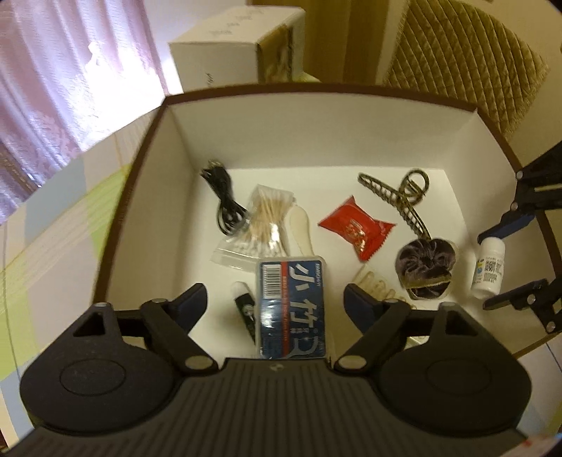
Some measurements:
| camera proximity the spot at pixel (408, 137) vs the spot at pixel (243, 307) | the spot at pixel (243, 307) |
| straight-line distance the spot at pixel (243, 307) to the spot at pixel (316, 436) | 19.1 cm |
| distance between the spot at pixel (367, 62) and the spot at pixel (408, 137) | 64.5 cm |
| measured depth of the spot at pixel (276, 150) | 28.8 cm |
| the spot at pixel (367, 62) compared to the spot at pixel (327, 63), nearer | the spot at pixel (327, 63) |
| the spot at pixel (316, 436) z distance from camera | 3.7 cm |
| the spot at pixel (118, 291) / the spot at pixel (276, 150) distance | 21.8 cm |
